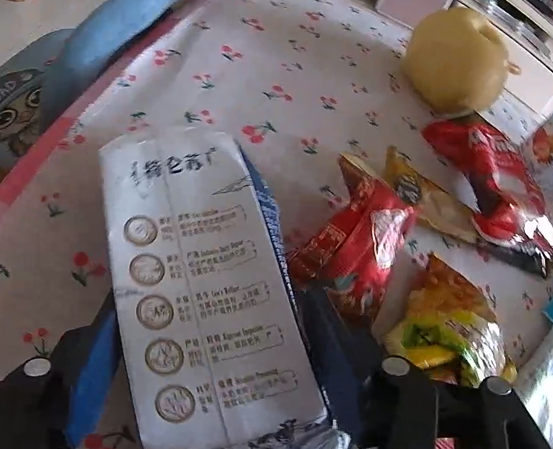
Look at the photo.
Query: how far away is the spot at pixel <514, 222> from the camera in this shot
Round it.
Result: about 16 cm
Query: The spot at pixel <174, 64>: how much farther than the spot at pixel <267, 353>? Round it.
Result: about 9 cm
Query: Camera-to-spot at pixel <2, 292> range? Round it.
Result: about 11 cm
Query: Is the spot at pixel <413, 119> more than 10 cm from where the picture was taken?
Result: yes
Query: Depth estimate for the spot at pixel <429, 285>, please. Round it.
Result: about 15 cm
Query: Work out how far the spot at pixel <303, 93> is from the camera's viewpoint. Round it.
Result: about 21 cm
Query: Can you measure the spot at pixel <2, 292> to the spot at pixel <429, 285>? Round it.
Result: about 18 cm
